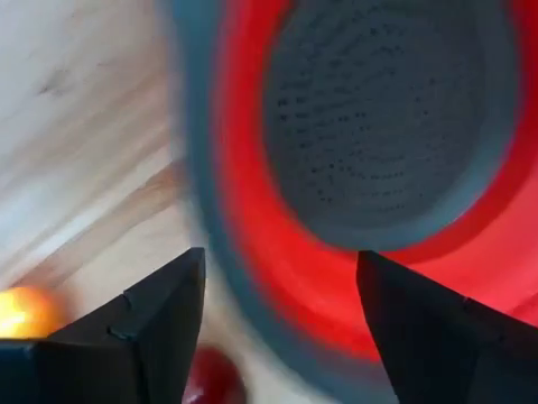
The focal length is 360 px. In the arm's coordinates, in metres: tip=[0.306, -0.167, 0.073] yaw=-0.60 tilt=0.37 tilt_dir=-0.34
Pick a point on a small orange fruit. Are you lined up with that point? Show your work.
Small orange fruit: pixel (18, 313)
Where the gripper would land: (221, 214)
Gap right in the picture ≈ -0.084 m
Gap up in the picture ≈ -0.028 m
Picture right, in the arm's axes = (cos(yaw), sin(yaw)) = (cos(-0.60), sin(-0.60)) = (0.825, -0.565)
Picture up, in the arm's axes = (-sin(yaw), cos(yaw)) = (0.565, 0.825)
Move = gap right · picture right + gap up · picture up = -0.084 · (0.825, -0.565) + (-0.028) · (0.565, 0.825) = (-0.085, 0.024) m
Goal = tip + move = (0.306, -0.167) + (-0.085, 0.024) = (0.221, -0.143) m
Distance to move = √((-0.085)² + 0.024²) = 0.088 m
Lined up (within 0.02 m)? 0.088 ≥ 0.02, so no
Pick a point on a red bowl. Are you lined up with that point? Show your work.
Red bowl: pixel (517, 254)
Where the gripper would land: (221, 214)
Gap right in the picture ≈ 0.148 m
Gap up in the picture ≈ -0.027 m
Picture right, in the arm's axes = (cos(yaw), sin(yaw)) = (cos(-0.60), sin(-0.60)) = (0.825, -0.565)
Picture up, in the arm's axes = (-sin(yaw), cos(yaw)) = (0.565, 0.825)
Move = gap right · picture right + gap up · picture up = 0.148 · (0.825, -0.565) + (-0.027) · (0.565, 0.825) = (0.107, -0.106) m
Goal = tip + move = (0.306, -0.167) + (0.107, -0.106) = (0.413, -0.273) m
Distance to move = √(0.107² + (-0.106)²) = 0.151 m
Lined up (within 0.02 m)? 0.151 ≥ 0.02, so no
